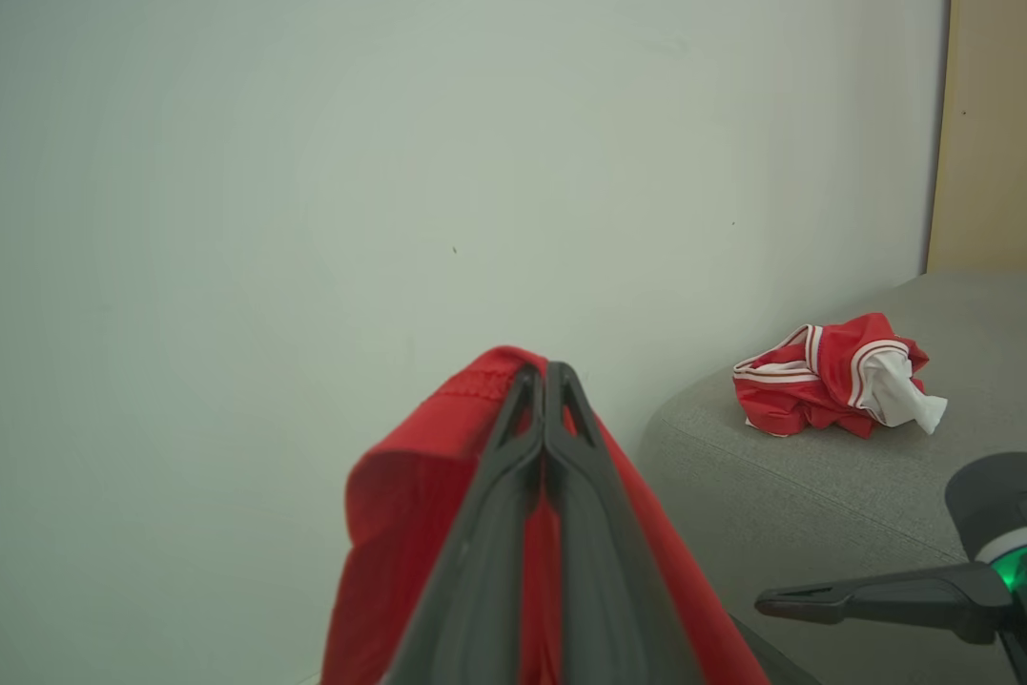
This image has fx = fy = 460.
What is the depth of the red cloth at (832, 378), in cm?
52.7
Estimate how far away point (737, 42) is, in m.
0.781
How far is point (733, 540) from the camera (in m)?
0.557
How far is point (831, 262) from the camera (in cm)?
110.4
